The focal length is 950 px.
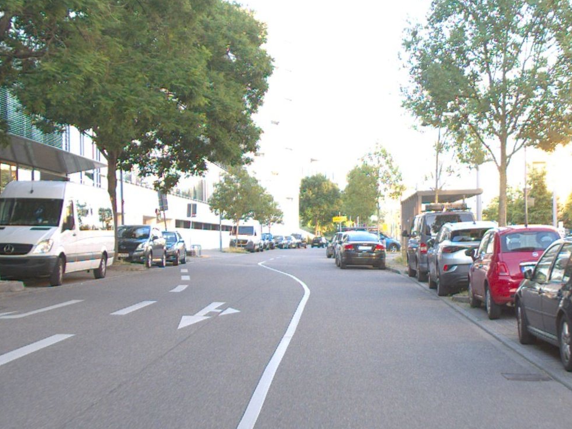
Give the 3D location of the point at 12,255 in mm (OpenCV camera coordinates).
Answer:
(-6465, 931, 22923)

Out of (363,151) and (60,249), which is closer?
(60,249)

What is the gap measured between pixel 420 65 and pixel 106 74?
688 cm

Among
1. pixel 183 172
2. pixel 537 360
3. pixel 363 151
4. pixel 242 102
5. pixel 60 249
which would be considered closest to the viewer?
pixel 537 360

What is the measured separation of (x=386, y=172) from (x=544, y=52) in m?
42.3

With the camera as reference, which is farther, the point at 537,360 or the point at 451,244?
the point at 451,244

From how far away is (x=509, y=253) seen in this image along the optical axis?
1579 centimetres

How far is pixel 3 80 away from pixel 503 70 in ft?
45.2

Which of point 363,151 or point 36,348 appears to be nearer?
point 36,348

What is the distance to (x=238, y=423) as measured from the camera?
7.41 m

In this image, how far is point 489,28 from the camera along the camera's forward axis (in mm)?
18376

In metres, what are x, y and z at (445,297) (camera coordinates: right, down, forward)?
(3.56, 1.76, 20.94)

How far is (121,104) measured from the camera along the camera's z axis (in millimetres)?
19788

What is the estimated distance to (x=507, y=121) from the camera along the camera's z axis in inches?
778

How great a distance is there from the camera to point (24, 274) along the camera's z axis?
23.1 m

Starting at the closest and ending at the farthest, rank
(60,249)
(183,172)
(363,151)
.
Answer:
(60,249) → (183,172) → (363,151)

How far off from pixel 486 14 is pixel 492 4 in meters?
0.22

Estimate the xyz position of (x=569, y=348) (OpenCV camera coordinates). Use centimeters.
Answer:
(309, 139, 1010)

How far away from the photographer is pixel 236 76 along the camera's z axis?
33.7 metres

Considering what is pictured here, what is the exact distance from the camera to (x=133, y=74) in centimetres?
2019

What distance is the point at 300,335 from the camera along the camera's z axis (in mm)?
13434

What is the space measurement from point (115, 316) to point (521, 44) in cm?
926

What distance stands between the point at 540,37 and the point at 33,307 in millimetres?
10970
